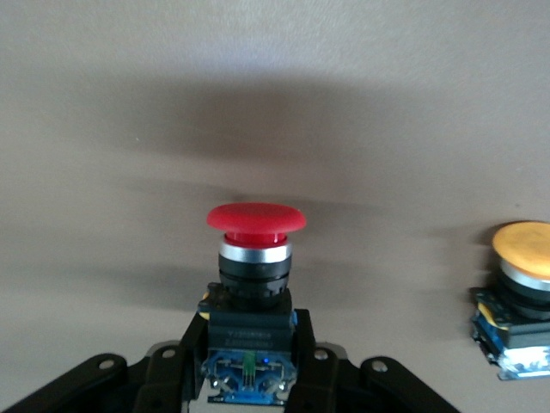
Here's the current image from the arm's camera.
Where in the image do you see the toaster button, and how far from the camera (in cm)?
I don't see the toaster button anywhere in the frame.
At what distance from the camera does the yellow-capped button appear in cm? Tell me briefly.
About 16 centimetres.
